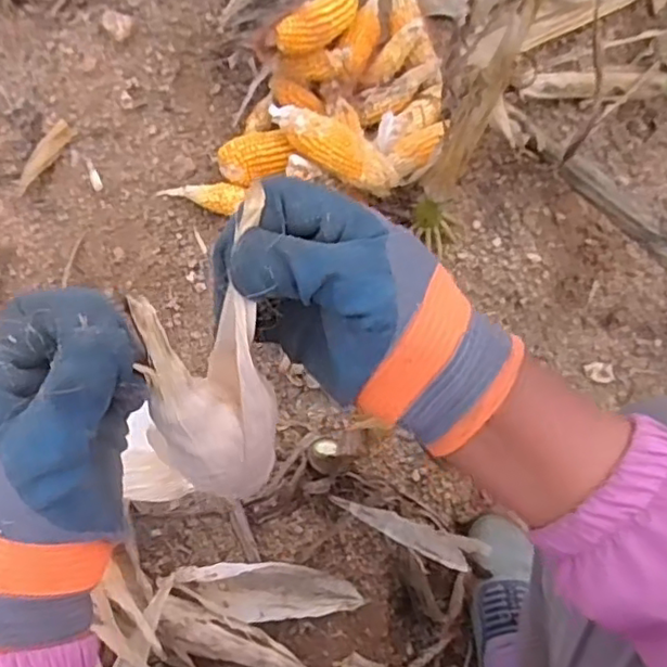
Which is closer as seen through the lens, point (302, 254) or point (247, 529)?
point (302, 254)

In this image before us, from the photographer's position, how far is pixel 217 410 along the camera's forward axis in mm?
320

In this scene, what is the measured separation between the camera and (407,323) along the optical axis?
11.06 inches

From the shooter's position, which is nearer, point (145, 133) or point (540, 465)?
point (540, 465)

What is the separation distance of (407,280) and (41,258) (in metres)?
0.60

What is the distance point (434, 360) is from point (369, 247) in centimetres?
5.5

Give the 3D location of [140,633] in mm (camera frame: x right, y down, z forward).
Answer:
(-179, 279, 585)

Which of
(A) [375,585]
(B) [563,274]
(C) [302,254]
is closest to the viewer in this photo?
(C) [302,254]

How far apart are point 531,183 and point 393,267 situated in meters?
0.58

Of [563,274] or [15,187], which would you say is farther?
[563,274]

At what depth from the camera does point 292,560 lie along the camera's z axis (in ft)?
2.27

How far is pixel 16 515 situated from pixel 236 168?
25.11 inches

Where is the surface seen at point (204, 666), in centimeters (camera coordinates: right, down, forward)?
(-13.5, 34.7, 66.0)

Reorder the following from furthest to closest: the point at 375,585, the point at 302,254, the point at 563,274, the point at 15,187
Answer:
the point at 563,274 > the point at 15,187 > the point at 375,585 > the point at 302,254

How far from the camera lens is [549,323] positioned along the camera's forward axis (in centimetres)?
83.8

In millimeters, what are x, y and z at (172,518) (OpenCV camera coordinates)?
(-182, 210, 727)

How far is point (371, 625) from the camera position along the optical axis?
675mm

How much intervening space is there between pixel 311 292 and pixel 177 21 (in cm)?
71.7

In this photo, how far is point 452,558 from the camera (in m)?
0.62

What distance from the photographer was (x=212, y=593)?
2.222 feet

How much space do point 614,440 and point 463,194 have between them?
0.57m

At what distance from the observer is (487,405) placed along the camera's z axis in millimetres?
295

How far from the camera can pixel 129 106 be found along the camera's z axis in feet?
2.62
